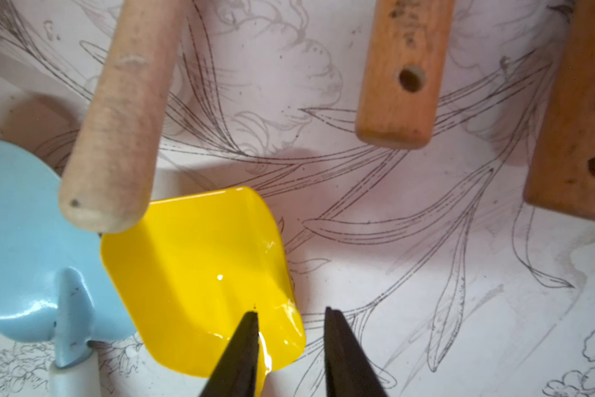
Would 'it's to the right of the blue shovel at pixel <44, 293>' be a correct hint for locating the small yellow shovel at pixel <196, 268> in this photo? yes
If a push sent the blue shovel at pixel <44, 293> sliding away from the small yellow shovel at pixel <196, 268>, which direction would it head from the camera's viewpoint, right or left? left
